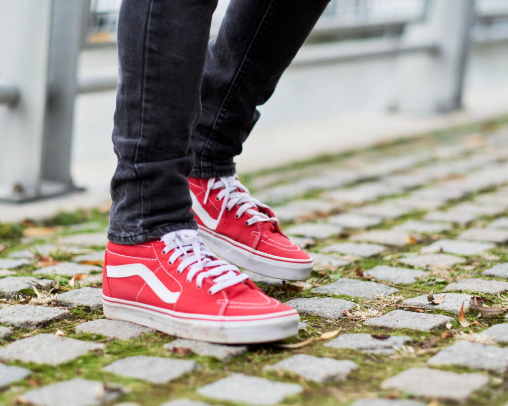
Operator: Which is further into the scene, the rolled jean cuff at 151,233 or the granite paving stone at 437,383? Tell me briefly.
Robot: The more distant is the rolled jean cuff.
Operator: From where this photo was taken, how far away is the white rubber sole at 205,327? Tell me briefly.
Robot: 1.43 meters, roughly.
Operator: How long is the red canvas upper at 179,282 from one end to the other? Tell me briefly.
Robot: It's 0.27 meters long.
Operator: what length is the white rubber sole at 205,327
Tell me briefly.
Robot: Best guess, 0.26 meters.
